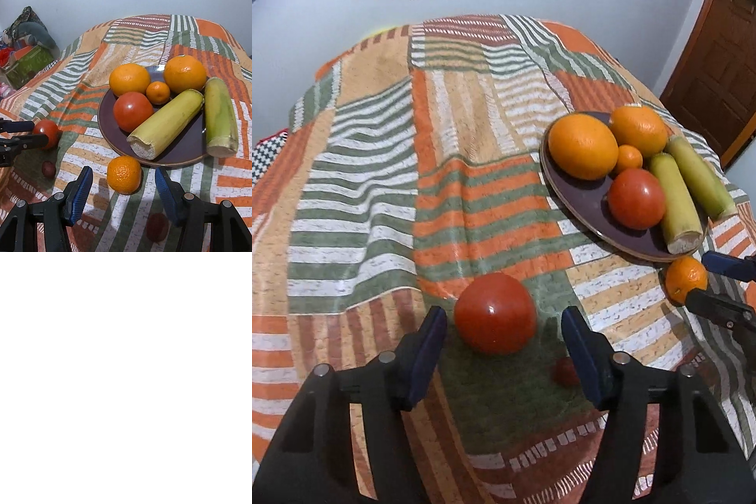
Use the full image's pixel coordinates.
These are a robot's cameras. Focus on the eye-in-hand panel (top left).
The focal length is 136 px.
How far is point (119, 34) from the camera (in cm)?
33.7
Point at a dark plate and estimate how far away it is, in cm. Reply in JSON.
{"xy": [177, 158], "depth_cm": 13.2}
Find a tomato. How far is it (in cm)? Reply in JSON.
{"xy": [133, 111], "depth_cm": 14.8}
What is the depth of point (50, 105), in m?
0.251
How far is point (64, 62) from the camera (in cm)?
38.3
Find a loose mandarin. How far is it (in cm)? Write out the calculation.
Location: (124, 175)
Edges: (106, 173), (141, 176)
Size in pixels = √((141 − 106)² + (176 − 173)²) = 35 px
Physical size ≈ 3.3 cm
Depth = focal length × physical size / size in pixels = 136 × 3.3 / 35 = 12.8 cm
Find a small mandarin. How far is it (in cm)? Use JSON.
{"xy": [158, 92], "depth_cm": 17.3}
